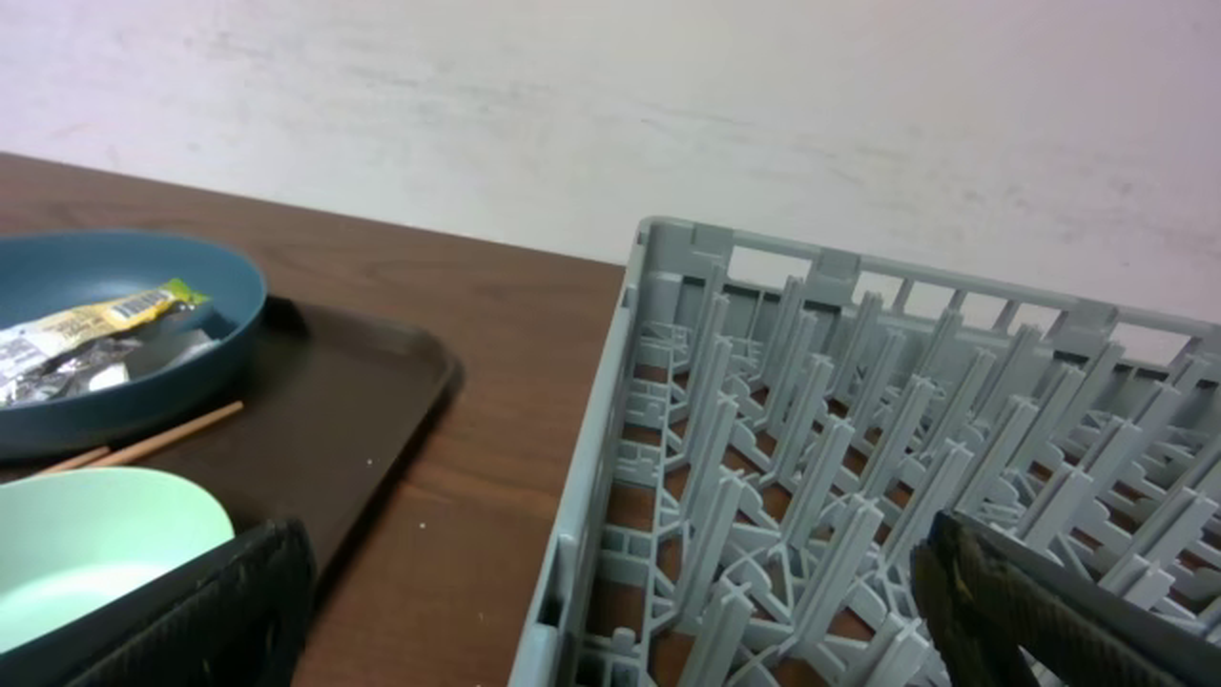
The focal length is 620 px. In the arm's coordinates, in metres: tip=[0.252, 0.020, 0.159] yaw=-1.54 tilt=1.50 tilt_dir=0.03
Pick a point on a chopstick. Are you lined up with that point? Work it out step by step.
Chopstick: at (155, 441)
Spot straight below the gripper: below the image
Error right in the image ≈ -0.217 m
Error up in the image ≈ 0.184 m
Image right, in the arm's axes = (cos(yaw), sin(yaw)) = (cos(-1.54), sin(-1.54)) = (0.031, -1.000)
Image up, in the arm's axes = (-sin(yaw), cos(yaw)) = (1.000, 0.031)
Move = error right × image right + error up × image up = -0.217 × (0.031, -1.000) + 0.184 × (1.000, 0.031) = (0.177, 0.223) m
New position = tip + move = (0.252, 0.020) + (0.177, 0.223) = (0.429, 0.243) m
Length of the move = √(0.177² + 0.223²) = 0.285 m
Lined up (within 0.02 m)? 0.285 ≥ 0.02, so no
